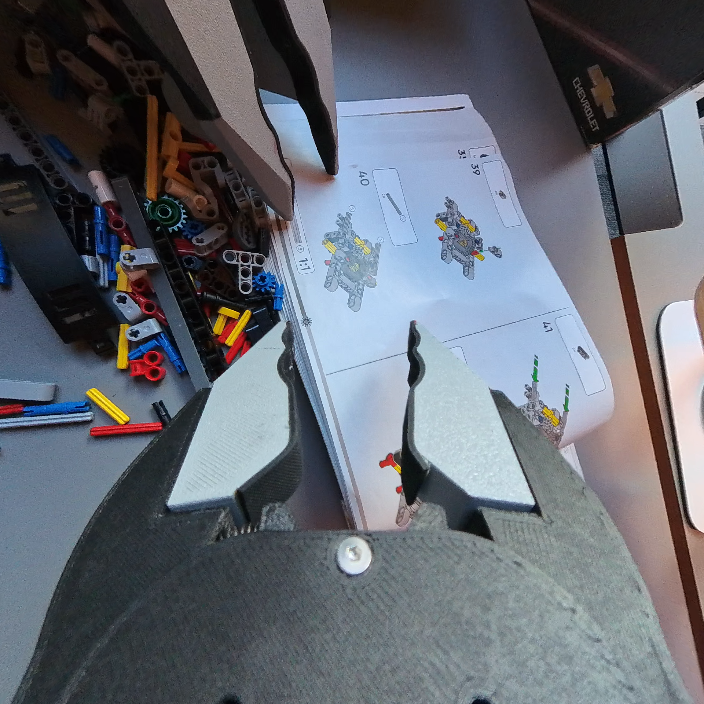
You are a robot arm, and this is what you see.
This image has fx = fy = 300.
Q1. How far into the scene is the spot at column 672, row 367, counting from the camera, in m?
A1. Roughly 0.282 metres from the viewpoint.

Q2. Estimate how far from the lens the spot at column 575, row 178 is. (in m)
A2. Maybe 0.260 metres.

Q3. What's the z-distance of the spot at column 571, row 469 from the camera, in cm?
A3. 6.9 centimetres, roughly.

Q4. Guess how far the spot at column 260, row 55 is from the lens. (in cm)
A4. The camera is 15.3 centimetres from the spot at column 260, row 55.

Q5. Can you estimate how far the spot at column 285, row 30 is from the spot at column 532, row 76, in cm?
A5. About 23.8 centimetres.

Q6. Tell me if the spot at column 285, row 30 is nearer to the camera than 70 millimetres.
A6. Nope.

